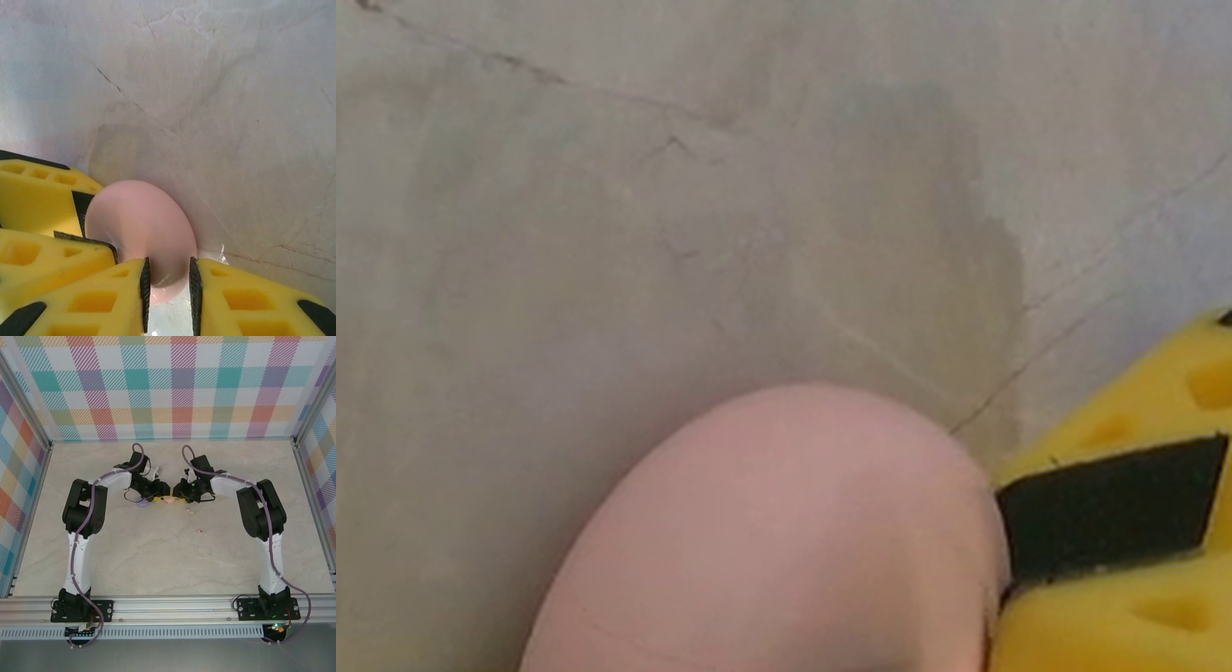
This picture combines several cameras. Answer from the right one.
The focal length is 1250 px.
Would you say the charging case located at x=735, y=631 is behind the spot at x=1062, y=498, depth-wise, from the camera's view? No
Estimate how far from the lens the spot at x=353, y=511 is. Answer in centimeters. The camera is 8 cm from the spot at x=353, y=511.
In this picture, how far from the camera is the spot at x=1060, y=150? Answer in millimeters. About 134 mm.
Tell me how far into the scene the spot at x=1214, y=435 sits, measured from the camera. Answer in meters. Its depth is about 0.11 m.
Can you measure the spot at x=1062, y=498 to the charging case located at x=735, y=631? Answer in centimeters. The distance is about 4 cm.
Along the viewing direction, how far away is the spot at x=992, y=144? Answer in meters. It's 0.12 m away.
